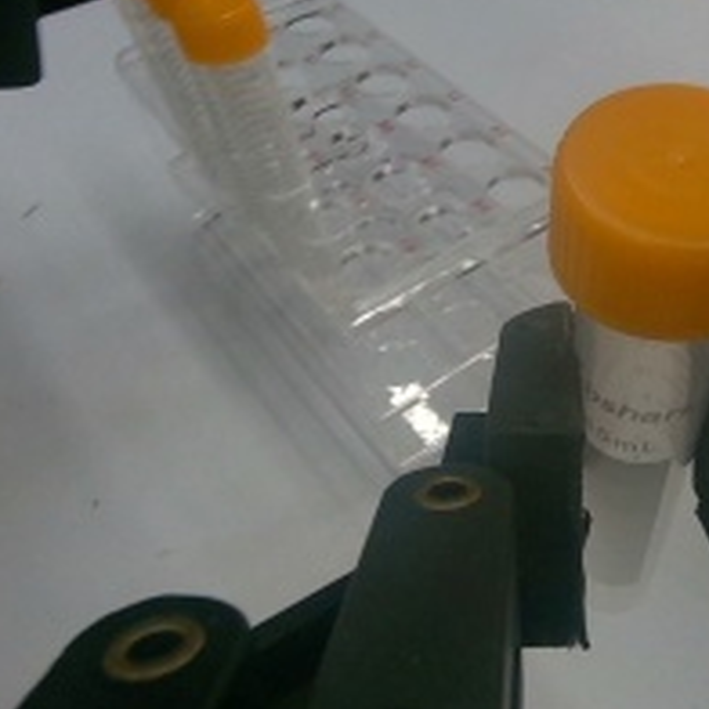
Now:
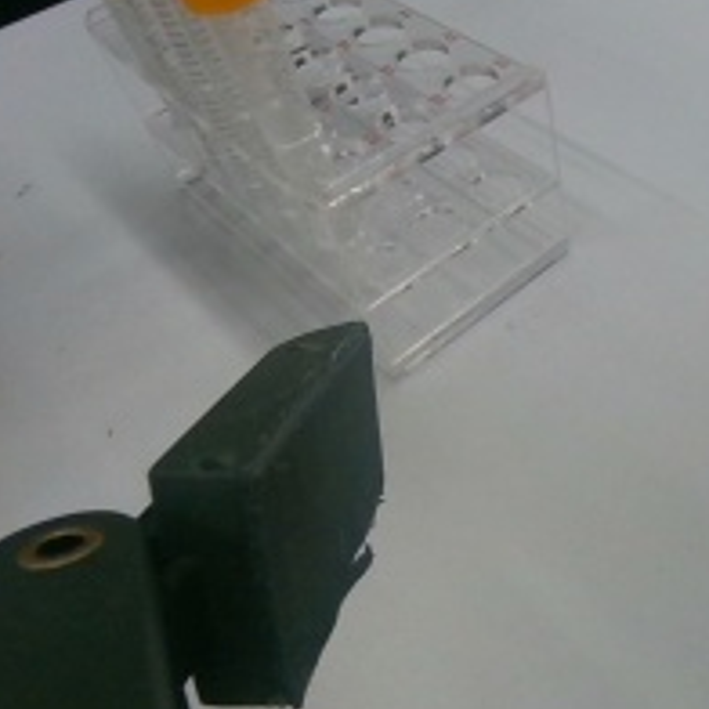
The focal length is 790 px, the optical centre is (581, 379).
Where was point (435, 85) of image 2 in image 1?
[479, 186]
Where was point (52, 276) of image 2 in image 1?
[51, 314]
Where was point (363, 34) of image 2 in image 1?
[407, 113]
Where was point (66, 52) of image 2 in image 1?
[91, 59]
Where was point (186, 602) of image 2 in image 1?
on the gripper
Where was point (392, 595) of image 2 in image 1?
out of view
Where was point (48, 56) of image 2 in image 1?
[72, 61]
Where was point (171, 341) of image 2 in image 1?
[170, 405]
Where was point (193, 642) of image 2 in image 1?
on the gripper
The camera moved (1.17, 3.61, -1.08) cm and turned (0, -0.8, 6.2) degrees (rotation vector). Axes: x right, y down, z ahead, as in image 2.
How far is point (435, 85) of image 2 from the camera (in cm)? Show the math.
In image 1: (479, 186)
Lens distortion: small
Corrected for the turn = (479, 186) rotated by (0, 0.8, -6.2) degrees = (470, 198)
Shift in y = 198 - 85 = 113 px
Pixels from centre = 198 - 379 = -181 px
Depth = (focal length · move down - pixels from centre · move ahead) / shift = (790 · 3.61 - (-181) · (-1.08)) / 113 = (2851.9 - 195.48) / 113 = 2656.42 / 113 = 23.5 cm
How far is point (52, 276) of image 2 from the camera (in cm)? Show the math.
In image 1: (51, 314)
Lens distortion: small
Corrected for the turn = (51, 314) rotated by (0, 0.8, -6.2) degrees = (63, 371)
Shift in y = 371 - 276 = 95 px
Pixels from centre = 371 - 379 = -8 px
Depth = (focal length · move down - pixels from centre · move ahead) / shift = (790 · 3.61 - (-8) · (-1.08)) / 95 = (2851.9 - 8.64) / 95 = 2843.26 / 95 = 29.9 cm
